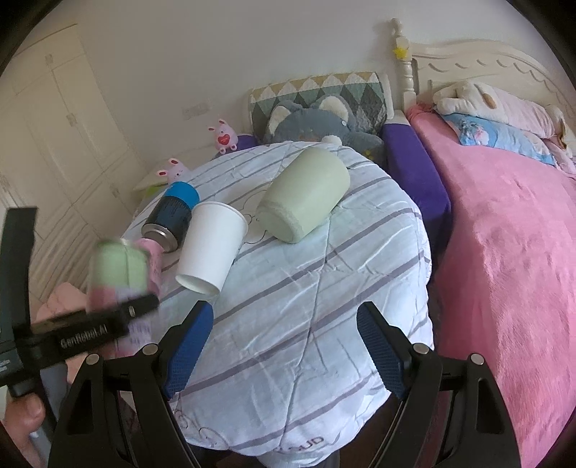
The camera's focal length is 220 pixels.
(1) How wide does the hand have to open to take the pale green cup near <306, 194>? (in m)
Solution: Approx. 0.074 metres.
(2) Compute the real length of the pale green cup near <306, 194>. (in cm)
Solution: Approx. 12.3 centimetres.
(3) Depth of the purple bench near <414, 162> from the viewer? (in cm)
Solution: Approx. 53.8 centimetres.
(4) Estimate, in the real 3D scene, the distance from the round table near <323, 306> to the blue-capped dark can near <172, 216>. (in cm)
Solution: Approx. 24.7 centimetres.
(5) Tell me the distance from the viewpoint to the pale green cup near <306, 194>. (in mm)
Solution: Approx. 225 millimetres.
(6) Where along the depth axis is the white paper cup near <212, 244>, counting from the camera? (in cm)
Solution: Approx. 22.0 centimetres.
